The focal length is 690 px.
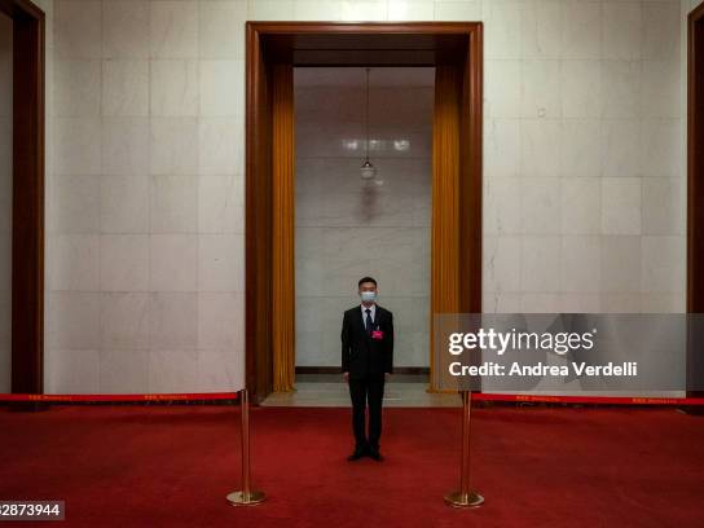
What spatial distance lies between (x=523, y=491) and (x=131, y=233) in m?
6.13

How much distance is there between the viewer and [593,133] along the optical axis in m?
9.12

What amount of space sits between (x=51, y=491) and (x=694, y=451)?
238 inches

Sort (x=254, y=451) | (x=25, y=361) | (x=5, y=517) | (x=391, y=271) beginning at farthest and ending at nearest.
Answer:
(x=391, y=271)
(x=25, y=361)
(x=254, y=451)
(x=5, y=517)

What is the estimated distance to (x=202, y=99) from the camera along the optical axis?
9242 millimetres

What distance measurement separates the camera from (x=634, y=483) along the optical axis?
5.84 meters

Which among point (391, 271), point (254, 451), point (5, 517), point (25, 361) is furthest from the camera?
point (391, 271)

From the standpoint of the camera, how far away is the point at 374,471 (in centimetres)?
617

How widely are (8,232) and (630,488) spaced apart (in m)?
8.16

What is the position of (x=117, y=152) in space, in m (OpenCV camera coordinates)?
(-3.15, -1.50, 9.29)

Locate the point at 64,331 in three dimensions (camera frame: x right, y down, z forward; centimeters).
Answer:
(-387, 91, 933)

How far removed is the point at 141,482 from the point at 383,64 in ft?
22.8

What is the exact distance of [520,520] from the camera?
16.3ft

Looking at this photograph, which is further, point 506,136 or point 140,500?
point 506,136

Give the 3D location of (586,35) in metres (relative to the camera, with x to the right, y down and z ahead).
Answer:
(3.12, -3.04, 9.13)

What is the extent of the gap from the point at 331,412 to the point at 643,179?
5.13 metres

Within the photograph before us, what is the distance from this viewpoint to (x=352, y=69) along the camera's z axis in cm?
1222

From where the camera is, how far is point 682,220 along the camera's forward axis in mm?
9045

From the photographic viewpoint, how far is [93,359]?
9.32m

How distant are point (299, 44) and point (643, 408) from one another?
675 cm

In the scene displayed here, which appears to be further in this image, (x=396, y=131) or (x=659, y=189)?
(x=396, y=131)

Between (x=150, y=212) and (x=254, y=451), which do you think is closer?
(x=254, y=451)

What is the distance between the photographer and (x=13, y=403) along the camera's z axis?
9.02 meters
